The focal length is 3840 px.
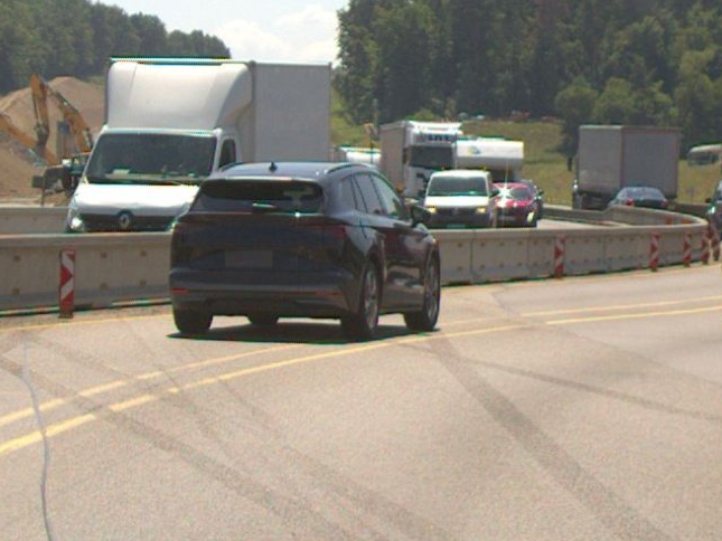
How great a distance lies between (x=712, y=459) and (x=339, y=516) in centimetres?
431

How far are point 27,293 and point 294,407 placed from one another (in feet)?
44.9

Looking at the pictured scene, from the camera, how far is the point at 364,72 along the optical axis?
5677cm

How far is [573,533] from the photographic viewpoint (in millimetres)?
16543

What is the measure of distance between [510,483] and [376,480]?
71 cm

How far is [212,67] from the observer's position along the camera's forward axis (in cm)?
5385

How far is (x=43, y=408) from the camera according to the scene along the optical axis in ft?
77.2

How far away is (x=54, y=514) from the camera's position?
55.2ft

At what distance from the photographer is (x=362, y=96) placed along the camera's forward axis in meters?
56.7

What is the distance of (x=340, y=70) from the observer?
5532cm

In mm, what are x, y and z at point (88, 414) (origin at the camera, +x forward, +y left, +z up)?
(23484, 1665, -875)

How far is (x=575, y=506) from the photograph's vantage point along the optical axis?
17778mm

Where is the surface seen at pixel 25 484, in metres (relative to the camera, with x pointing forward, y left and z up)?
(18.09, 1.59, -1.01)

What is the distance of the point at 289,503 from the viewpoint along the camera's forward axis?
57.7ft

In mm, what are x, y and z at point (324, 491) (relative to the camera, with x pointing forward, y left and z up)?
(18317, 179, -1048)

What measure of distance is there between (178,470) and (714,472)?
9.67 feet
